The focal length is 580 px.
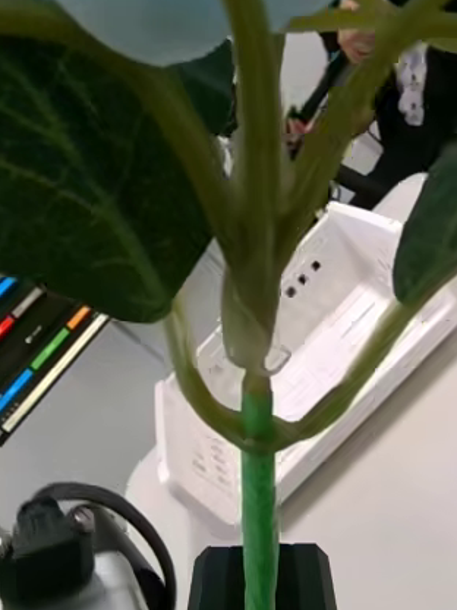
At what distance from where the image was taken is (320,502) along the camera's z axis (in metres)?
0.58

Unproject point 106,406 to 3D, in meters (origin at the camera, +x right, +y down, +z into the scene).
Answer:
(-0.479, 0.398, 2.307)

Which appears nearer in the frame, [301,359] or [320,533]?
[320,533]

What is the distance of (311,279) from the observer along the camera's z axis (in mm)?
807

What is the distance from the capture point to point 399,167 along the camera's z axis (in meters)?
1.42

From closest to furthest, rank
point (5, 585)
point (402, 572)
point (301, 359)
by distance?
point (5, 585), point (402, 572), point (301, 359)

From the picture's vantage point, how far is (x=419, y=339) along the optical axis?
56.6 centimetres

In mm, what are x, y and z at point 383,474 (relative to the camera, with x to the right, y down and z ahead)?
(145, 158, 540)

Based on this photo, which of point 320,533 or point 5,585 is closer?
point 5,585

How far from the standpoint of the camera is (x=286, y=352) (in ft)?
2.68

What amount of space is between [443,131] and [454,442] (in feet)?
3.31

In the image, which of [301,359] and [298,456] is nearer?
[298,456]

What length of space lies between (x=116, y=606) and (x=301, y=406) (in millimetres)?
587

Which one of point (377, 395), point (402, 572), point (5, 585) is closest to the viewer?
point (5, 585)

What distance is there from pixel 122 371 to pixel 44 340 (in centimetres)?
49.5

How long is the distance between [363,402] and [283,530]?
156 millimetres

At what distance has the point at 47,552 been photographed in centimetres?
13.7

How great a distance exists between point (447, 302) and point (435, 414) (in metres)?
0.11

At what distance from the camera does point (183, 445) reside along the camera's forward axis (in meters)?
0.69

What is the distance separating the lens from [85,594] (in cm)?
14.4

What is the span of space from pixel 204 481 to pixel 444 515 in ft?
0.89

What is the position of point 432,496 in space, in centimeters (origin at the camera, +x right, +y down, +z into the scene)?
(17.0, 15.8, 47.8)

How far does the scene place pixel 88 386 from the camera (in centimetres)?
225.9
